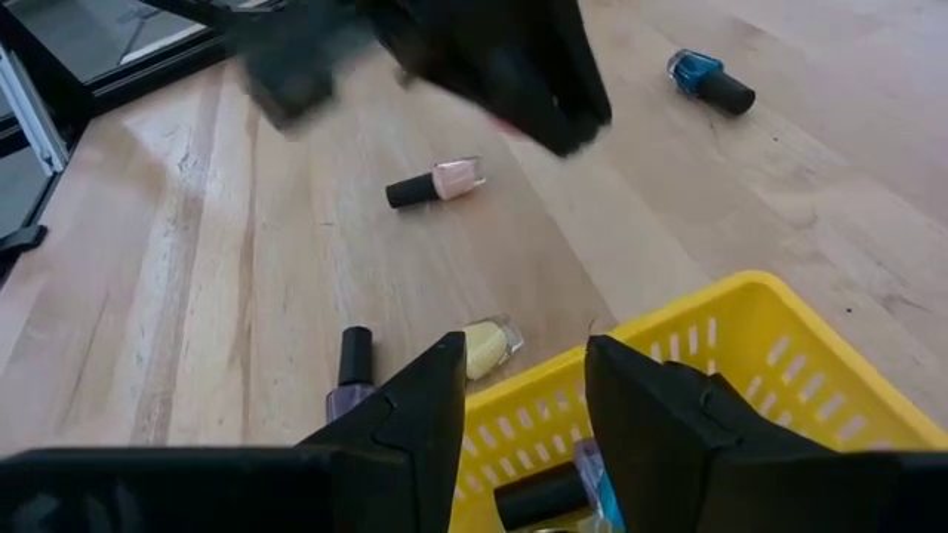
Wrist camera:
(1) If a robot wrongly reported which side of the pale pink bottle at (437, 184) the teal bottle at (708, 82) is on, what did it report, left or right?
Solution: Left
(2) To shift a zoomed-in viewing window from the pale pink bottle at (437, 184) over to the teal bottle at (708, 82), would the window move left or right?
Solution: Right
(3) If fog creeps into the image from the top edge, which of the teal bottle at (708, 82) or the yellow bottle at (489, 344) is swallowed first?
Solution: The teal bottle
